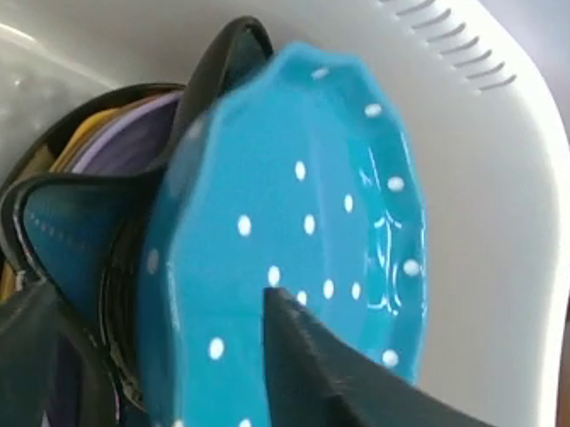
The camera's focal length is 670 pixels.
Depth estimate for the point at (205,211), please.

203 millimeters

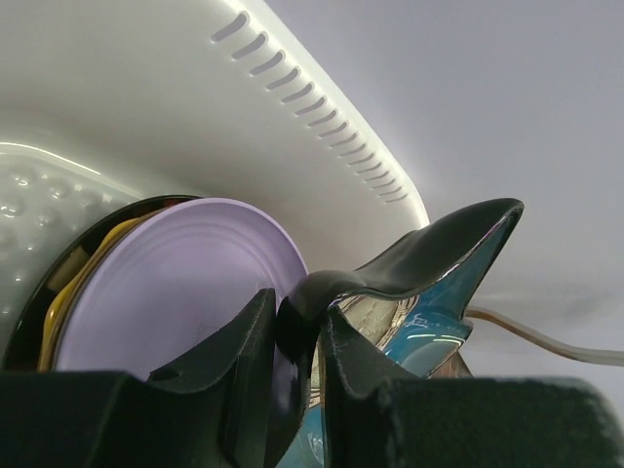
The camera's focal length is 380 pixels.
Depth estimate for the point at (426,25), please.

176 millimeters

